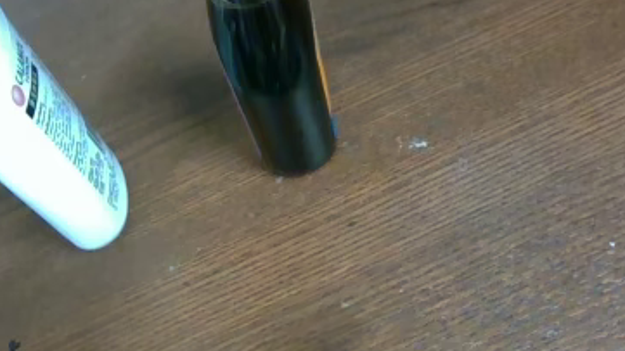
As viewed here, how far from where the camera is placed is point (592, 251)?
0.19 metres

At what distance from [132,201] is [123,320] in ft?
0.18

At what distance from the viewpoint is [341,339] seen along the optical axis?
18.9 cm

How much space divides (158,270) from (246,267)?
0.04 m

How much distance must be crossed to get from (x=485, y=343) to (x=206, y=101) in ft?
0.52

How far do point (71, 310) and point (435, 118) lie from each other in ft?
0.54

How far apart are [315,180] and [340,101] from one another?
42mm

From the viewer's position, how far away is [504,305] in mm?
186

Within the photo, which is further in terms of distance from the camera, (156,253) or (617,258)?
(156,253)

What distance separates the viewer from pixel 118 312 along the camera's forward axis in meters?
0.21

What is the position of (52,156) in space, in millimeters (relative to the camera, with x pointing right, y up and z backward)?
(-88, 6, -186)

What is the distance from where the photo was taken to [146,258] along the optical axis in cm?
21.9

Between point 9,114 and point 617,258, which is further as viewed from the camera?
point 617,258

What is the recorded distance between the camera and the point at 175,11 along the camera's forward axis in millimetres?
302

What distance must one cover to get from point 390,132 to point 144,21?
0.15 m

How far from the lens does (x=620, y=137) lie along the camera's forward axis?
213mm

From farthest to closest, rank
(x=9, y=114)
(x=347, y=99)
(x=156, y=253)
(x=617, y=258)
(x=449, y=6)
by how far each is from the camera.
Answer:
(x=449, y=6) → (x=347, y=99) → (x=156, y=253) → (x=617, y=258) → (x=9, y=114)

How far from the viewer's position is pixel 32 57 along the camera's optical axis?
0.18m

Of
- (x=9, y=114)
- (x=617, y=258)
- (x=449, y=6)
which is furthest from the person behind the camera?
(x=449, y=6)

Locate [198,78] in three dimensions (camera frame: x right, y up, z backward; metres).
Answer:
(-0.055, 0.046, -0.270)

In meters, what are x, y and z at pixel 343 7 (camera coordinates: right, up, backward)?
(0.015, 0.082, -0.280)

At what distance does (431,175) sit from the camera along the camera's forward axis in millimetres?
218

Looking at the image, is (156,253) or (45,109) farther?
(156,253)
